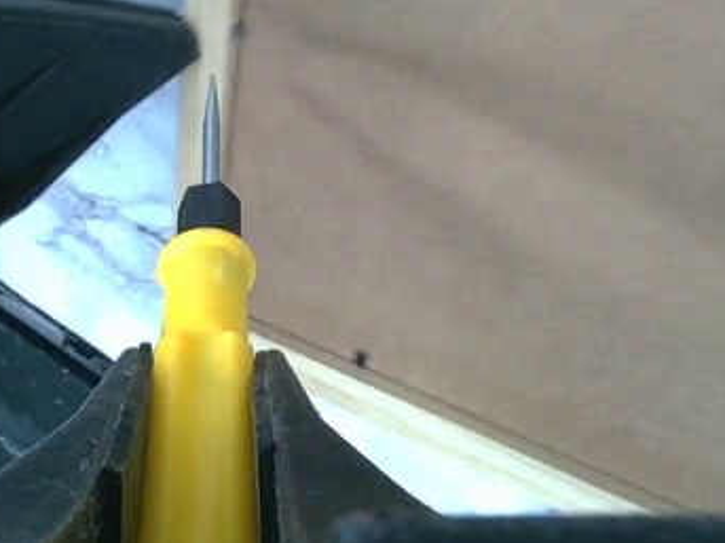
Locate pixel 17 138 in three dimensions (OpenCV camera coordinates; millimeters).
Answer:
(-92, -36, 210)

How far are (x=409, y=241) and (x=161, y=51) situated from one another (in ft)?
0.295

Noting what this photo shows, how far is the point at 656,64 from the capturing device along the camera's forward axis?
19.8 centimetres

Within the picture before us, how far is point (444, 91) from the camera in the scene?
0.728 feet

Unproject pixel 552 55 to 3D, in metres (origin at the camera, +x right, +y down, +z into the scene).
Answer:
(0.045, -0.052, 0.206)

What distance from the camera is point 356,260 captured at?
0.259 metres

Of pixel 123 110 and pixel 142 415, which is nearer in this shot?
pixel 142 415

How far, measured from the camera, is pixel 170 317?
138 millimetres

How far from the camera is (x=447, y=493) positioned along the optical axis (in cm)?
29.4

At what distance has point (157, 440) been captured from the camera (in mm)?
112

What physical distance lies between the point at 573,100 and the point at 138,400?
0.458ft

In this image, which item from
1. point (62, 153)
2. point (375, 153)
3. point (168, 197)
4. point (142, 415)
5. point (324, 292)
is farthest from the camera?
point (168, 197)

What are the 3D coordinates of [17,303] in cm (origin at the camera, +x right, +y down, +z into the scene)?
(-15.0, 1.4, 34.5)

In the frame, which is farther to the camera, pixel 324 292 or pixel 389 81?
pixel 324 292

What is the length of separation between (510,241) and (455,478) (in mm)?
96

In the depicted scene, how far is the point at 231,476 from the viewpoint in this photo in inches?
4.38

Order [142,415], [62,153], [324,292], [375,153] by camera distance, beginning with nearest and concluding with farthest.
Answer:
[142,415], [62,153], [375,153], [324,292]

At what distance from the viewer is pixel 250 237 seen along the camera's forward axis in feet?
0.889

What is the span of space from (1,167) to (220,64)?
0.072 metres

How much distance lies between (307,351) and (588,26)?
0.140 m

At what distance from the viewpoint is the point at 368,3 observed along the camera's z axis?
0.219 m

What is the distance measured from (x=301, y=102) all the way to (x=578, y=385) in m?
0.114

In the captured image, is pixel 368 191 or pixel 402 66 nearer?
pixel 402 66
